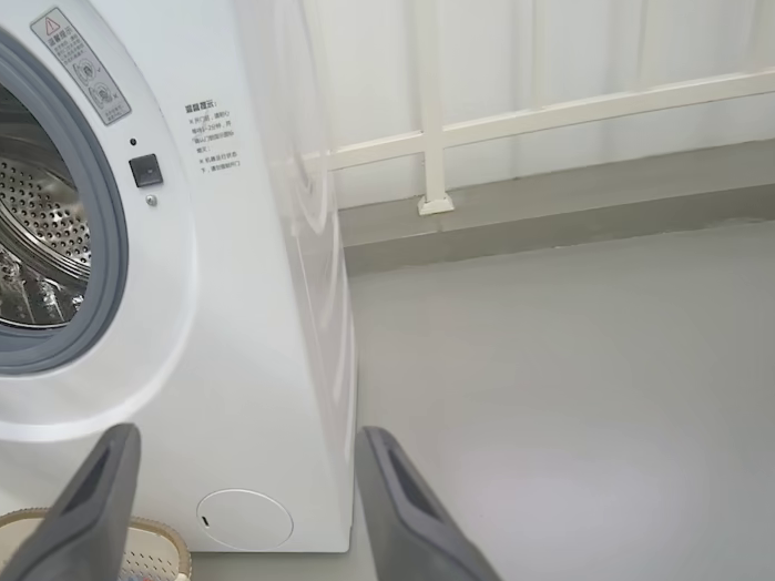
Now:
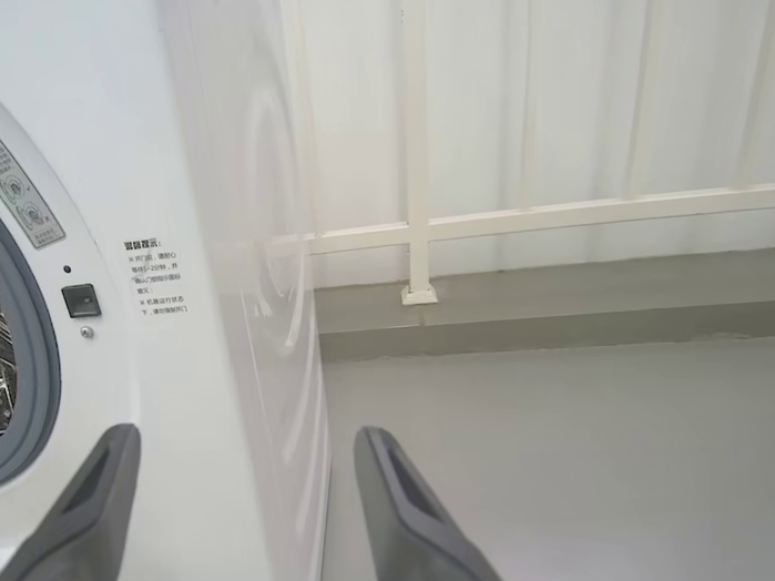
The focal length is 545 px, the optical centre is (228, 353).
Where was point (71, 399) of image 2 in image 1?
[137, 268]
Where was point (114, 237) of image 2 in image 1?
[176, 103]
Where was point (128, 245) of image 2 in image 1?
[188, 108]
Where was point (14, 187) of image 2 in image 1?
[87, 70]
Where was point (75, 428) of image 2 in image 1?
[142, 297]
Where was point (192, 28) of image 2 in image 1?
out of view
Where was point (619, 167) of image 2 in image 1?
[631, 61]
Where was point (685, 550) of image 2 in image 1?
[693, 405]
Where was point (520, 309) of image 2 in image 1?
[536, 211]
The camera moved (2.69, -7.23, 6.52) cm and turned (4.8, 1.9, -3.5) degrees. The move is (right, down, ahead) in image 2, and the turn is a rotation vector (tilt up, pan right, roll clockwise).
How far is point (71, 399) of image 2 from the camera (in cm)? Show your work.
Same point in image 1: (137, 268)
Lens distortion: small
With the camera's turn undone = (137, 268) rotated by (-4.8, -1.9, 3.5) degrees = (123, 308)
Parallax in y = 308 - 399 = -91 px
Pixels from centre = 308 - 353 = -45 px
Depth = (focal length · move down - pixels from centre · move ahead) / parallax = (545 · (-7.23) - (-45) · 6.52) / (-91) = (-3940.35 - (-293.4)) / (-91) = -3646.95 / (-91) = 40.1 cm
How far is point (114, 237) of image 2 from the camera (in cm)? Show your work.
Same point in image 1: (176, 103)
Lens distortion: small
With the camera's turn undone = (176, 103) rotated by (-4.8, -1.9, 3.5) degrees = (173, 153)
Parallax in y = 153 - 237 = -84 px
Pixels from centre = 153 - 353 = -200 px
Depth = (focal length · move down - pixels from centre · move ahead) / parallax = (545 · (-7.23) - (-200) · 6.52) / (-84) = (-3940.35 - (-1304)) / (-84) = -2636.35 / (-84) = 31.4 cm
